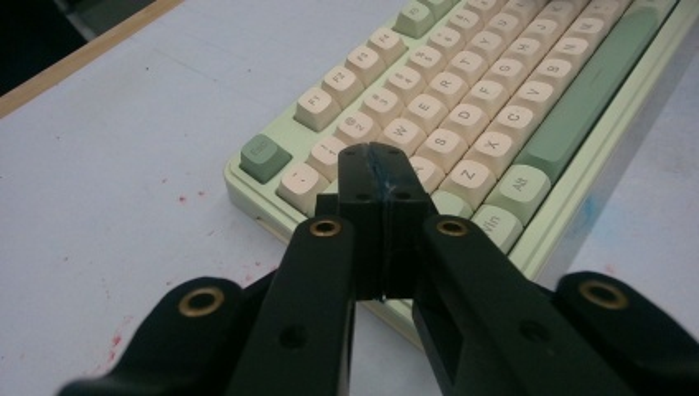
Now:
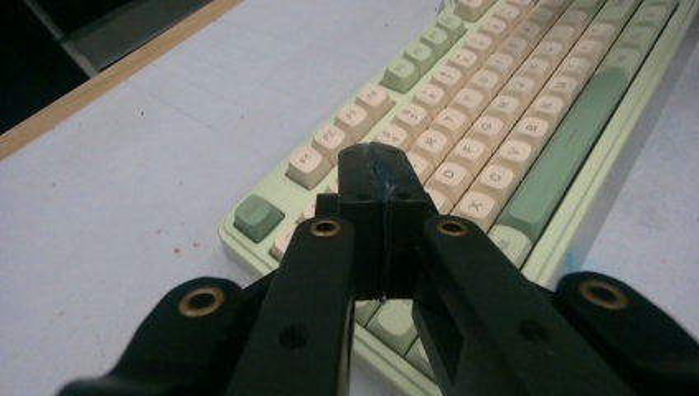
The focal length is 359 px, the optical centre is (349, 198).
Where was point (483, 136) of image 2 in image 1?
[502, 77]
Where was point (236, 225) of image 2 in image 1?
[242, 167]
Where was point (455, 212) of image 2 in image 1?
[470, 153]
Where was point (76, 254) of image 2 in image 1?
[81, 203]
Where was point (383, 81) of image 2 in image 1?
[396, 26]
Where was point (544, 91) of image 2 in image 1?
[568, 33]
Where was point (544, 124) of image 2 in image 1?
[567, 65]
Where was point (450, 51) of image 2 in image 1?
out of view
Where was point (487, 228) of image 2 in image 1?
[503, 168]
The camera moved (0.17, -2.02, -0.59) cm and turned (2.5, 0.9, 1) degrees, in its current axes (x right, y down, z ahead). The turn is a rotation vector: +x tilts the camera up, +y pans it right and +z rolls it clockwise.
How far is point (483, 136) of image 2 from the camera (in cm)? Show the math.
In image 1: (502, 77)
Lens distortion: small
With the camera's turn undone = (502, 77) rotated by (-2.5, -0.9, -1) degrees = (491, 92)
Disparity in y = 92 - 136 = -44 px
Pixels from centre = 92 - 198 = -106 px
Depth = (focal length * move down - pixels from centre * move ahead) / disparity = (359 * (-2.02) - (-106) * (-0.59)) / (-44) = (-725.18 - 62.54) / (-44) = -787.72 / (-44) = 17.9 cm
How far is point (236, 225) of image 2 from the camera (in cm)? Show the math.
In image 1: (242, 167)
Lens distortion: small
With the camera's turn undone = (242, 167) rotated by (-2.5, -0.9, -1) degrees = (236, 185)
Disparity in y = 185 - 225 = -40 px
Pixels from centre = 185 - 198 = -13 px
Depth = (focal length * move down - pixels from centre * move ahead) / disparity = (359 * (-2.02) - (-13) * (-0.59)) / (-40) = (-725.18 - 7.67) / (-40) = -732.85 / (-40) = 18.3 cm
